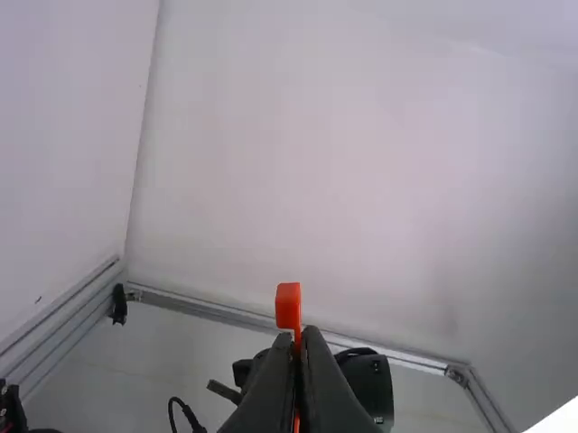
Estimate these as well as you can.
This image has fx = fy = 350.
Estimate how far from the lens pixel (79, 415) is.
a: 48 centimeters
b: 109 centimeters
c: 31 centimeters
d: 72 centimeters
b: 109 centimeters
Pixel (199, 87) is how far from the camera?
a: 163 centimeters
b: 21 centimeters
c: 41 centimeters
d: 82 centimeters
d: 82 centimeters
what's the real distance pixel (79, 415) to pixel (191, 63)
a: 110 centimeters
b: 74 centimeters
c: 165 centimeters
a: 110 centimeters
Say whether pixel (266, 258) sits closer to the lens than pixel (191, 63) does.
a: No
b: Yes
a: No
